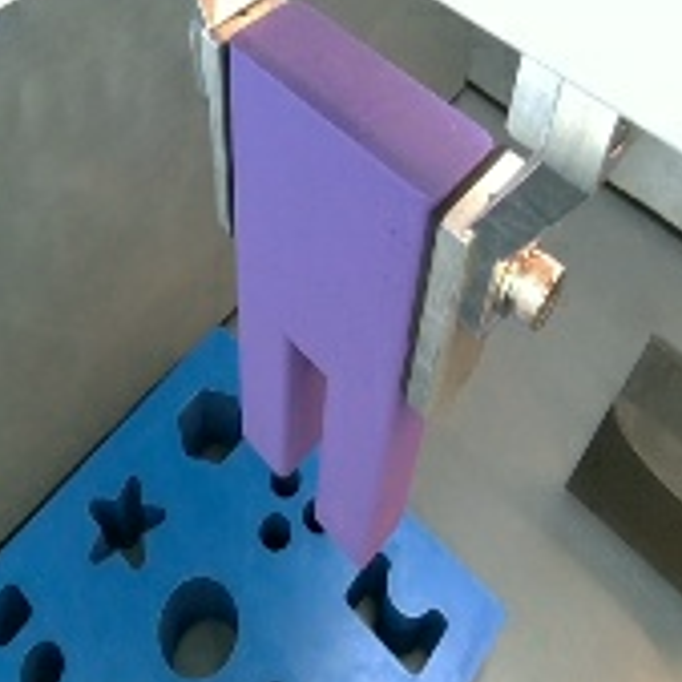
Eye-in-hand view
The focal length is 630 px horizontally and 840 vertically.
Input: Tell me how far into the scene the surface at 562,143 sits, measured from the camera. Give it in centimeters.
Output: 9.5
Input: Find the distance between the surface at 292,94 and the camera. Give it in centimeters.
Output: 12.6
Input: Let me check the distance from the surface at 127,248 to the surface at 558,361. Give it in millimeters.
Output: 325
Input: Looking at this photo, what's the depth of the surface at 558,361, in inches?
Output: 19.5
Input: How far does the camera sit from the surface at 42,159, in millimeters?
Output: 397
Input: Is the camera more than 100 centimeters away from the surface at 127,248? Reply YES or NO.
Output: NO
